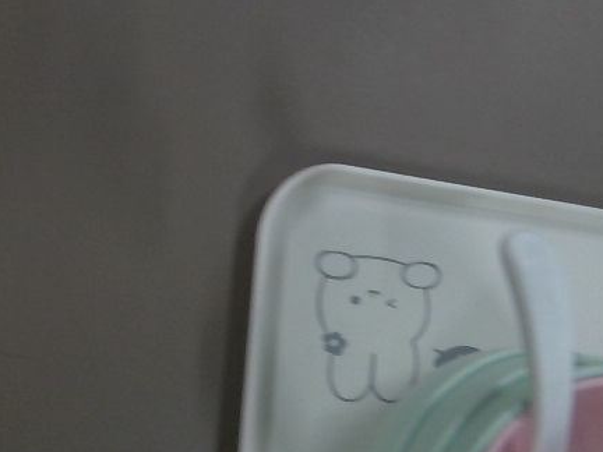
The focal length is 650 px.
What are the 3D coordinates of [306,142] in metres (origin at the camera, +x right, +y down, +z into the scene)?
(0.002, -0.036, 0.281)

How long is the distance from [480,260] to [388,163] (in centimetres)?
6.4

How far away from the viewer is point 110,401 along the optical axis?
252 mm

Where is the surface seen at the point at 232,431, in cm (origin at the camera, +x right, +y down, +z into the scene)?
(-2.8, 8.4, 26.7)

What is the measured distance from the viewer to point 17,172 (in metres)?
0.244

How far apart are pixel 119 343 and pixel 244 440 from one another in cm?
6.3

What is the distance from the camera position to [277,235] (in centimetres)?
27.2

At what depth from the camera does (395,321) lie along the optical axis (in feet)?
0.954

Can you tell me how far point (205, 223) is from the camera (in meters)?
0.266

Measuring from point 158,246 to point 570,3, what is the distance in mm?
240

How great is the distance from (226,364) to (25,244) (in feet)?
0.301

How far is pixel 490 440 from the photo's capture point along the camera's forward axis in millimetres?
223

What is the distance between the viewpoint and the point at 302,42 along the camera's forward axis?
0.925 feet

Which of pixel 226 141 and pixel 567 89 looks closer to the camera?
pixel 226 141

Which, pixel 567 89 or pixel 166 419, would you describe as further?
pixel 567 89

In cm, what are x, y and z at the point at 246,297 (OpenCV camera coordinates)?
(-2.3, 3.0, 27.0)

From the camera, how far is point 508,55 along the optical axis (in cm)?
31.6

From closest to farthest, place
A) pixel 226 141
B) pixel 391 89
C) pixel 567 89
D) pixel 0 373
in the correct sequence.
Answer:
pixel 0 373 → pixel 226 141 → pixel 391 89 → pixel 567 89

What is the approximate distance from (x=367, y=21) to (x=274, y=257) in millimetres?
116

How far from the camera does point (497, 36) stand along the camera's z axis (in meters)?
0.315

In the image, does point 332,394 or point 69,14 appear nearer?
point 69,14

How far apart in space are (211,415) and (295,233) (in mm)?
81

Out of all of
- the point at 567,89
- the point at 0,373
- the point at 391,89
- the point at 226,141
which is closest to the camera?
the point at 0,373
